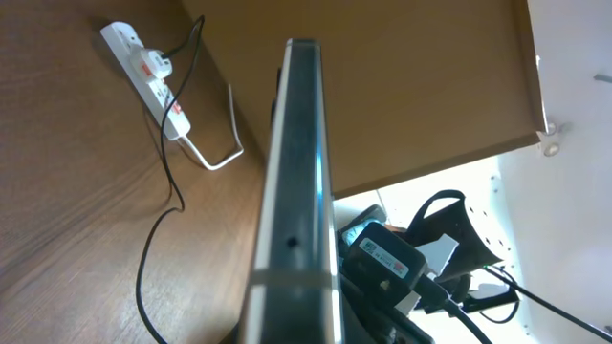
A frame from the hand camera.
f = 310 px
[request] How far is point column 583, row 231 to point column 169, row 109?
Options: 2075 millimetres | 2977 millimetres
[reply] 2977 millimetres
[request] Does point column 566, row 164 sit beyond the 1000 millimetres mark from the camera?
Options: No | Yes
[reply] Yes
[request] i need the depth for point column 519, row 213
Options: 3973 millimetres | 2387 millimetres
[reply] 2387 millimetres
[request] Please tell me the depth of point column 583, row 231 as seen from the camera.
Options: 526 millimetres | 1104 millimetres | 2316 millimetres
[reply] 2316 millimetres
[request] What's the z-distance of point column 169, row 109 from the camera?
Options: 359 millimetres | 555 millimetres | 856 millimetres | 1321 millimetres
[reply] 555 millimetres
